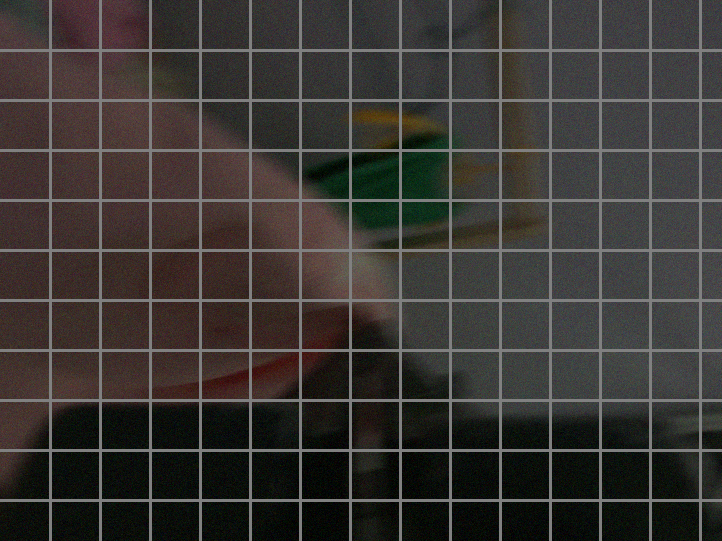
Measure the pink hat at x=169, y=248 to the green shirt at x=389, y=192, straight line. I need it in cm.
~47.0 centimetres
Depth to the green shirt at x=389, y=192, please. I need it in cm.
~61.1 centimetres
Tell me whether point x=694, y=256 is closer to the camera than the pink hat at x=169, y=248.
no
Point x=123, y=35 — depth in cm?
~61.0 centimetres
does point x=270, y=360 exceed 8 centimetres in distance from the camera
yes
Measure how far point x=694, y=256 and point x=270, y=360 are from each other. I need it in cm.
~82.3 centimetres
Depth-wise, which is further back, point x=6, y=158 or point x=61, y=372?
point x=61, y=372
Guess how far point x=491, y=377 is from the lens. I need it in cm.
~90.3 centimetres
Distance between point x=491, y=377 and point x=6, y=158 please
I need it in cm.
~88.4 centimetres
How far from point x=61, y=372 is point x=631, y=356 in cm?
~91.5 centimetres
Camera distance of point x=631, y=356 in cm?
~83.3 centimetres
